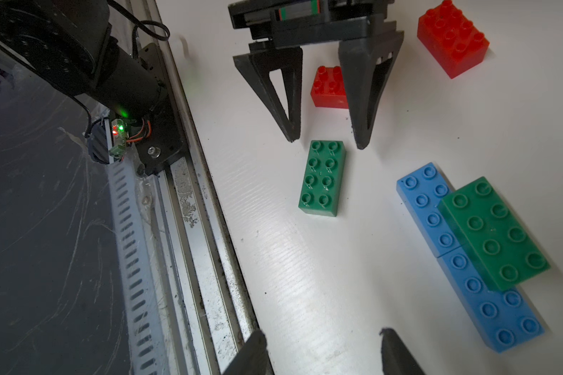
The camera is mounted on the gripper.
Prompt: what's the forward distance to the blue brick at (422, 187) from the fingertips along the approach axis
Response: 12.0 centimetres

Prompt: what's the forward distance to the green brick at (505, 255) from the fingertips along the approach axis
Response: 6.6 centimetres

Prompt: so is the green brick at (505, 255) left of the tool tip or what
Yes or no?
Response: no

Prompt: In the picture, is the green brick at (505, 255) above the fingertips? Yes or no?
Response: yes

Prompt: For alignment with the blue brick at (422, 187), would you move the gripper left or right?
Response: right

